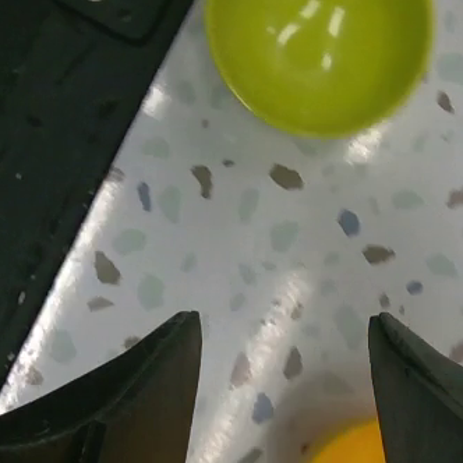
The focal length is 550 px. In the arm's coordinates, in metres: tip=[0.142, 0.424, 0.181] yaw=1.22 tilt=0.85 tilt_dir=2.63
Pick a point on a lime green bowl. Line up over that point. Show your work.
Lime green bowl: pixel (321, 14)
Going straight down, the gripper lands at: (234, 278)
Offset right in the image: about 0.046 m
Offset up in the image: about 0.143 m
Image right, in the arm's axes = (cos(yaw), sin(yaw)) = (cos(1.22), sin(1.22)) = (0.344, 0.939)
Image up, in the arm's axes = (-sin(yaw), cos(yaw)) = (-0.939, 0.344)
Move = offset right * image right + offset up * image up = 0.046 * (0.344, 0.939) + 0.143 * (-0.939, 0.344) = (-0.118, 0.092) m
New position = tip + move = (0.142, 0.424) + (-0.118, 0.092) = (0.024, 0.516) m
Distance to move = sqrt((-0.118)^2 + 0.092^2) = 0.150 m
Lined up before the move (within 0.02 m)? 0.150 >= 0.02, so no
